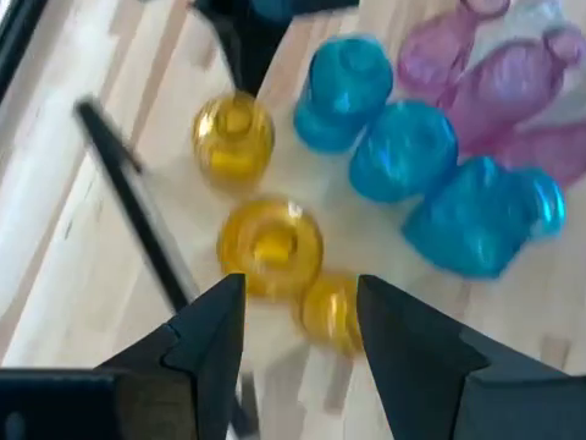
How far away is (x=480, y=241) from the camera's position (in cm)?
26.7

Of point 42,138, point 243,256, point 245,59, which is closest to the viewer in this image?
point 243,256

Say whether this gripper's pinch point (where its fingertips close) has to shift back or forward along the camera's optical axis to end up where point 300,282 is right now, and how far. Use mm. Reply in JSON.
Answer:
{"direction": "forward", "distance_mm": 157}

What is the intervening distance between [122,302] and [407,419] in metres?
0.335

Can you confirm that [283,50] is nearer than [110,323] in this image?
No

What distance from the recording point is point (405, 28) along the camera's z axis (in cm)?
45.2

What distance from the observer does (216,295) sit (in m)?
0.088

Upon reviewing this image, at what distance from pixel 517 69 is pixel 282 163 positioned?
7.55 inches

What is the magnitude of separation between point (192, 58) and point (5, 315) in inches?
12.10

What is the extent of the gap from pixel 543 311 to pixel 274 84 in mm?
365

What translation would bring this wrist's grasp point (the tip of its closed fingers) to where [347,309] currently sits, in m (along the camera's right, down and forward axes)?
(0.033, 0.041, 0.161)

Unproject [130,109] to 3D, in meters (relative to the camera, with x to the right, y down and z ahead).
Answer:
(-0.165, -0.112, 0.390)

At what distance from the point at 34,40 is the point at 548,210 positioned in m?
0.475

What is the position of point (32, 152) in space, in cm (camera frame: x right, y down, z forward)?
(-25.3, -6.6, 36.8)

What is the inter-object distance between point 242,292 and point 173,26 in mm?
403

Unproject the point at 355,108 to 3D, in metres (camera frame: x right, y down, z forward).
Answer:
(0.045, -0.080, 0.286)

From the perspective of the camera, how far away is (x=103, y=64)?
1.291 feet

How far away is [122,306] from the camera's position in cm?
35.7

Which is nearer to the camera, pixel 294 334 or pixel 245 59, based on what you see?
pixel 245 59

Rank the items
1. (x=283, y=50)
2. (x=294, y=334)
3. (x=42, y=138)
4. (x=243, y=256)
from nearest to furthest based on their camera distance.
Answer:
1. (x=243, y=256)
2. (x=294, y=334)
3. (x=42, y=138)
4. (x=283, y=50)

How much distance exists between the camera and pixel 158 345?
64mm

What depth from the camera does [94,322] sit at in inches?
13.83

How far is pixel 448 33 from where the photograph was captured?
1.049 ft

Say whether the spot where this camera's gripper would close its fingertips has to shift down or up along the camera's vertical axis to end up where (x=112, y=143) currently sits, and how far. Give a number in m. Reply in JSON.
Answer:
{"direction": "up", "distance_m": 0.060}

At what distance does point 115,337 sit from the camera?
1.154 feet

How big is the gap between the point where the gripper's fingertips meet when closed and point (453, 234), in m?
0.200

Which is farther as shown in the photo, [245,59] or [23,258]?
[23,258]
